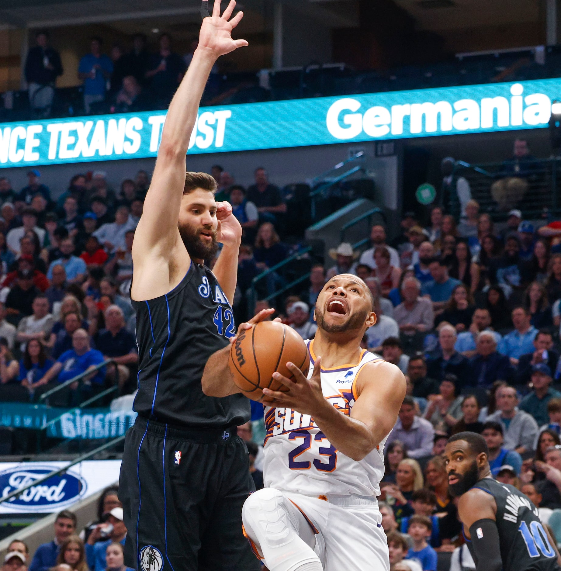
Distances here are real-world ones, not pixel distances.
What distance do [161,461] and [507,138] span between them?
15678 mm

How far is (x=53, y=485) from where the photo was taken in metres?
10.2

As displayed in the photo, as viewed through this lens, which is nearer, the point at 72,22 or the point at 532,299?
the point at 532,299

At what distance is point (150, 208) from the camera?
3557 millimetres

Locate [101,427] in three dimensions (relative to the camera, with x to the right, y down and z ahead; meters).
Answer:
(-2.07, 1.64, 10.33)

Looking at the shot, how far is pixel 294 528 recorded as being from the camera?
3.64 m

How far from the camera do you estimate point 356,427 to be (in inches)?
133

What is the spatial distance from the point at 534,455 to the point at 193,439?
5.70m

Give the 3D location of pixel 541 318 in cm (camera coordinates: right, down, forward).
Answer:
(318, 40, 1090)

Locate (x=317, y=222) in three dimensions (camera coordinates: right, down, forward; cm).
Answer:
(66, -114, 1609)

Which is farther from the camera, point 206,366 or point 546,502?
point 546,502

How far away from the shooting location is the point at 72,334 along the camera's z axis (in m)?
12.4

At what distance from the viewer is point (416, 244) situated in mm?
13258

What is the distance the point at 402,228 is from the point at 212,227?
1127 centimetres

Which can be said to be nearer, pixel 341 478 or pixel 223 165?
pixel 341 478

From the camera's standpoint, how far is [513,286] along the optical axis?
12.0m

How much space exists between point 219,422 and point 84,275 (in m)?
11.1

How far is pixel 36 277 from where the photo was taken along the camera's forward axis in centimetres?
1433

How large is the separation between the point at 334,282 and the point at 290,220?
39.0 ft

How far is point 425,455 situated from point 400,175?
8988 mm

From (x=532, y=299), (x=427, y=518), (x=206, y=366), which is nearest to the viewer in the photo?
(x=206, y=366)

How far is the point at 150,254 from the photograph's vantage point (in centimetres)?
362

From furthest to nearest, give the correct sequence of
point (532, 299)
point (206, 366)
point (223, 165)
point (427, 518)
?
point (223, 165), point (532, 299), point (427, 518), point (206, 366)
